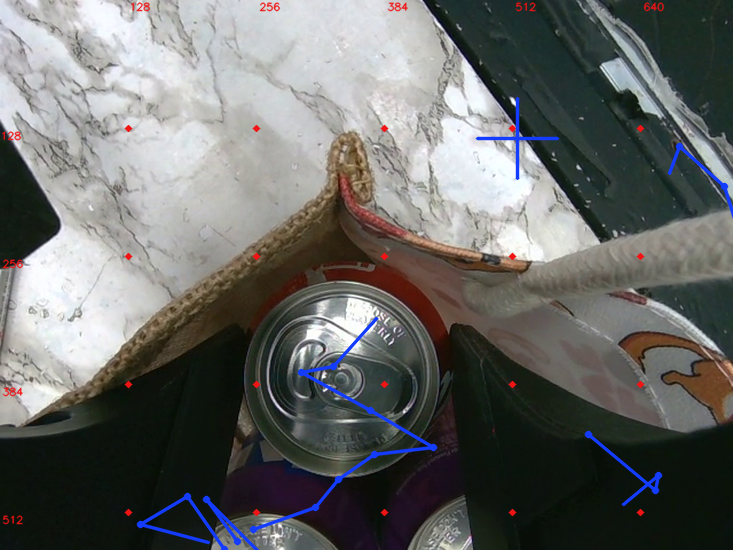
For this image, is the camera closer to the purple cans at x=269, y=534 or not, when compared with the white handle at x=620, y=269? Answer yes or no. No.
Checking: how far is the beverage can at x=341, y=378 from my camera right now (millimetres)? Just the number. 122
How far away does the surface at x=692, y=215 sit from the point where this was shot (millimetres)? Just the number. 235
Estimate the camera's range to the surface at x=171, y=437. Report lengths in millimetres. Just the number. 87
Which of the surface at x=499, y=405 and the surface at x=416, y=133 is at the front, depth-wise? surface at x=499, y=405
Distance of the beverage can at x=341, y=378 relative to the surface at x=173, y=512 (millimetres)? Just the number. 50
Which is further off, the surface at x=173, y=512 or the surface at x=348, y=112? surface at x=348, y=112
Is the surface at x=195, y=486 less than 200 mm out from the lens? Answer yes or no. Yes.
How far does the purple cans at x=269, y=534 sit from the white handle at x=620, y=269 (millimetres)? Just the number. 115
